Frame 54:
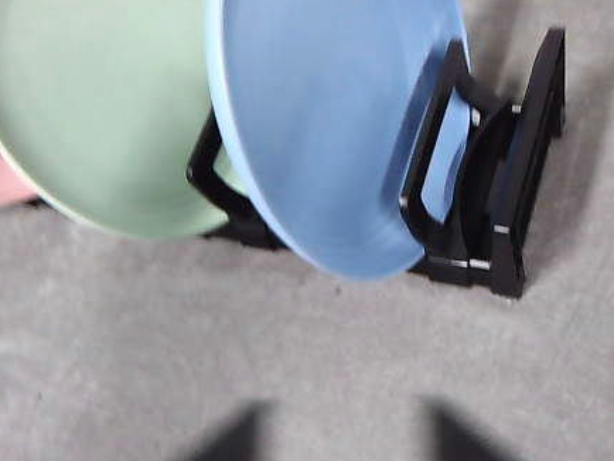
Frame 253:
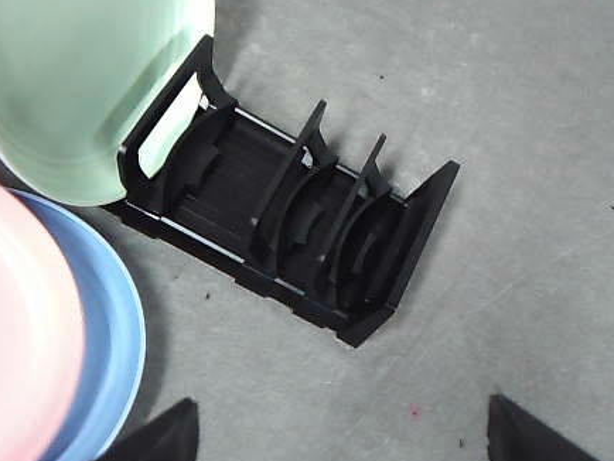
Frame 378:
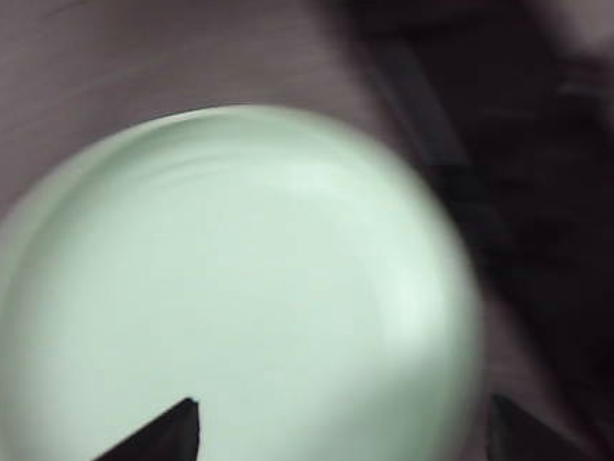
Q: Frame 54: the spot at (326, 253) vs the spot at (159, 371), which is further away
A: spot at (159, 371)
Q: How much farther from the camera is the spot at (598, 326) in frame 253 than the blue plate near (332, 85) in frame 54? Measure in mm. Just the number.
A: 157
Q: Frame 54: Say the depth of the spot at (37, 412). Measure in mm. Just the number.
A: 405
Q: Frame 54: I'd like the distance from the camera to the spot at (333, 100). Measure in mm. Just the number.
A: 321
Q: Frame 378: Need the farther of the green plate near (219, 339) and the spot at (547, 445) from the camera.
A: green plate near (219, 339)
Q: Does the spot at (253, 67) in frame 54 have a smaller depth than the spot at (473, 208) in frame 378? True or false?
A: True
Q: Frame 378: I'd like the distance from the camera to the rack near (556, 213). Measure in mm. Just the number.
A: 318
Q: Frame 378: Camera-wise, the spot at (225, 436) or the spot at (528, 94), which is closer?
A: spot at (225, 436)
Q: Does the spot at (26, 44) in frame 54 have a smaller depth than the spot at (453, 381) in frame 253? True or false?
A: True
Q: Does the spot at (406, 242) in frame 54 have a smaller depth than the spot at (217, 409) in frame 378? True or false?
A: False
